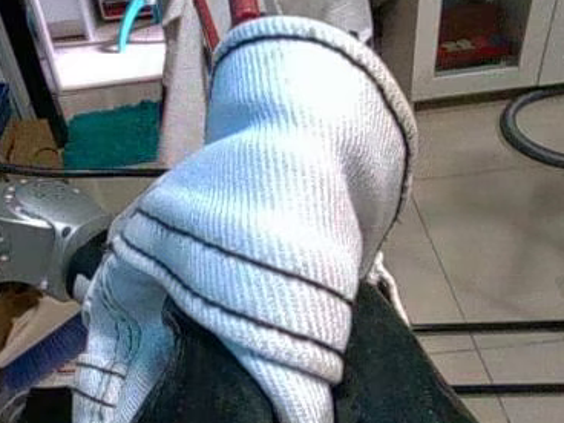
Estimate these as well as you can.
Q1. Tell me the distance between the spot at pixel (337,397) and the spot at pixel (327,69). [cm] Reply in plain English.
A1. The direct distance between the spot at pixel (337,397) and the spot at pixel (327,69) works out to 3.8 cm.

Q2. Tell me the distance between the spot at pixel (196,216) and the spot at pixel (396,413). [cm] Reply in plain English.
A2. The direct distance between the spot at pixel (196,216) and the spot at pixel (396,413) works out to 3.0 cm.

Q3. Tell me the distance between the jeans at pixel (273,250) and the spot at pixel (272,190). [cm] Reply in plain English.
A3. The direct distance between the jeans at pixel (273,250) and the spot at pixel (272,190) works out to 0.7 cm.

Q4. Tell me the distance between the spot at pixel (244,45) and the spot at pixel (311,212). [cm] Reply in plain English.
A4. The direct distance between the spot at pixel (244,45) and the spot at pixel (311,212) works out to 2.5 cm.

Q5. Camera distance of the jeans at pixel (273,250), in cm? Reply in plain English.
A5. Relative to the camera, the jeans at pixel (273,250) sits at a depth of 6.4 cm.

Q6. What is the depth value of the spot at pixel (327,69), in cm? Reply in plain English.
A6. The camera sees the spot at pixel (327,69) at a depth of 7.5 cm.

